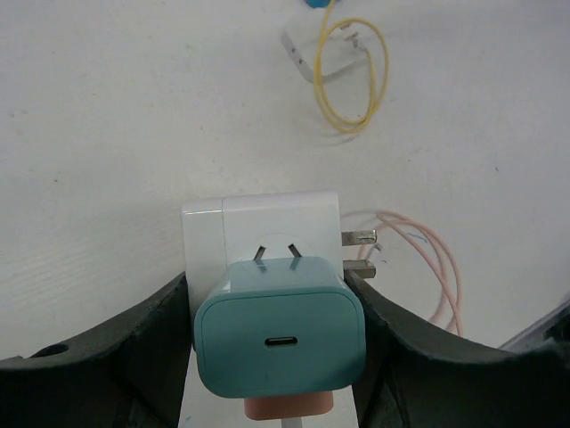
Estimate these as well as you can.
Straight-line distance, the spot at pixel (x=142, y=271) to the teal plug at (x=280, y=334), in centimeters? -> About 21.1 centimeters.
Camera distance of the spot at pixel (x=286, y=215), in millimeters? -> Roughly 131 millimeters from the viewpoint.
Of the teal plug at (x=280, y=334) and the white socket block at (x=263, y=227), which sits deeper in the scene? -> The white socket block is further away.
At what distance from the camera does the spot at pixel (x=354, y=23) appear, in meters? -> 0.363 meters.
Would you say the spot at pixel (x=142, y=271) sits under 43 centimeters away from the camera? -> yes
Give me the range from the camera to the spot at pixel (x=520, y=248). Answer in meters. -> Estimated at 0.373 meters.
